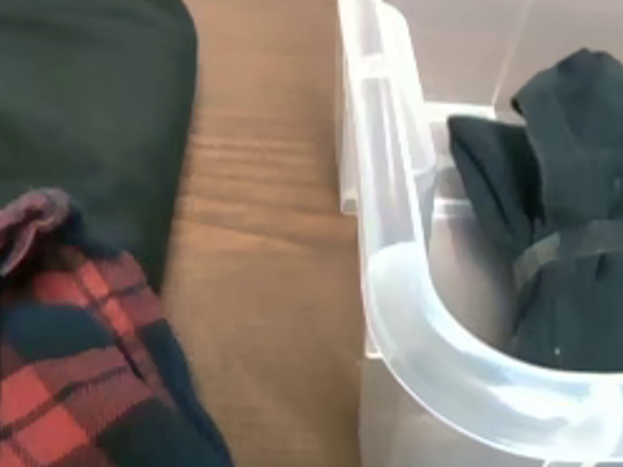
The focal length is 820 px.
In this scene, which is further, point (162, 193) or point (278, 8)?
point (278, 8)

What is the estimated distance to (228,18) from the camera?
44.3 centimetres

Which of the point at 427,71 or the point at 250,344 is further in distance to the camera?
the point at 427,71

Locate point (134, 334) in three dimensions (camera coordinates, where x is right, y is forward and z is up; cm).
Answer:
(-4.7, 22.1, -2.7)

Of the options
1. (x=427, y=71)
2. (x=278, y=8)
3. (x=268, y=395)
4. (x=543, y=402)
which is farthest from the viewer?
(x=278, y=8)

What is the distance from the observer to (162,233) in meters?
0.31

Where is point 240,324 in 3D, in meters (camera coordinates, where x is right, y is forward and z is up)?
(-0.025, 0.291, -0.032)

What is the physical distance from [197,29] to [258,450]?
0.823ft

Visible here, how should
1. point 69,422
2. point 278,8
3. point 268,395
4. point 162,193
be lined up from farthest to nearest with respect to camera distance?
point 278,8 → point 162,193 → point 268,395 → point 69,422

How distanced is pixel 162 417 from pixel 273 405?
72 millimetres

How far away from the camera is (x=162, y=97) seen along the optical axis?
0.34m

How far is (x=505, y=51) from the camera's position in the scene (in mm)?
366

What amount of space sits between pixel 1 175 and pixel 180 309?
0.08 meters

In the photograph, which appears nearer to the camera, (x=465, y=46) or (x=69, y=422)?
(x=69, y=422)

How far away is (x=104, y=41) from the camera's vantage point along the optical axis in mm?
349

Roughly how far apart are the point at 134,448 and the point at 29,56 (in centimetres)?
19.4

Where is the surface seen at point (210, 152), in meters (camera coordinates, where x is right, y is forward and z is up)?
(-0.044, 0.359, 0.035)

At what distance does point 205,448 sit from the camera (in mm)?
199

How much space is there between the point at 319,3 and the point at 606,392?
371 mm

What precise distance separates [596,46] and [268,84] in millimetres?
152

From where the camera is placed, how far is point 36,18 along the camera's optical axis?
347 millimetres

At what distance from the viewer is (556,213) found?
25.9 cm

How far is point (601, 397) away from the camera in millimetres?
126
